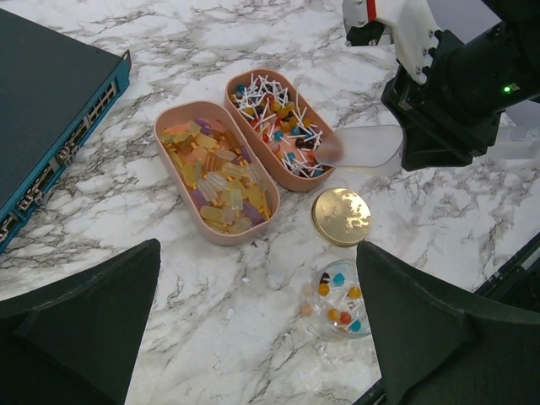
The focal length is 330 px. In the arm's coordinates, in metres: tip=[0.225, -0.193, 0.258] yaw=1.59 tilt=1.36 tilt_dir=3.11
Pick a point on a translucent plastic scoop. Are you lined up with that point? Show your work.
Translucent plastic scoop: at (369, 149)
Going straight down, the gripper lands at: (215, 325)
Error right in the image ≈ 0.145 m
Error up in the image ≈ 0.170 m
Image right, in the arm's axes = (cos(yaw), sin(yaw)) = (cos(1.59), sin(1.59)) = (-0.019, 1.000)
Image up, in the arm's axes = (-sin(yaw), cos(yaw)) = (-1.000, -0.019)
Move = error right · image right + error up · image up = 0.145 · (-0.019, 1.000) + 0.170 · (-1.000, -0.019) = (-0.173, 0.142) m
Goal = tip + move = (0.225, -0.193) + (-0.173, 0.142) = (0.052, -0.051) m
Length of the move = √((-0.173)² + 0.142²) = 0.224 m
Lined up (within 0.02 m)? 0.224 ≥ 0.02, so no
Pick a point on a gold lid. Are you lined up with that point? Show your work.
Gold lid: at (340, 213)
Going straight down, the gripper lands at: (215, 325)
Error right in the image ≈ 0.156 m
Error up in the image ≈ 0.149 m
Image right, in the arm's axes = (cos(yaw), sin(yaw)) = (cos(1.59), sin(1.59)) = (-0.019, 1.000)
Image up, in the arm's axes = (-sin(yaw), cos(yaw)) = (-1.000, -0.019)
Move = error right · image right + error up · image up = 0.156 · (-0.019, 1.000) + 0.149 · (-1.000, -0.019) = (-0.152, 0.153) m
Goal = tip + move = (0.225, -0.193) + (-0.152, 0.153) = (0.073, -0.040) m
Length of the move = √((-0.152)² + 0.153²) = 0.216 m
Lined up (within 0.02 m)? 0.216 ≥ 0.02, so no
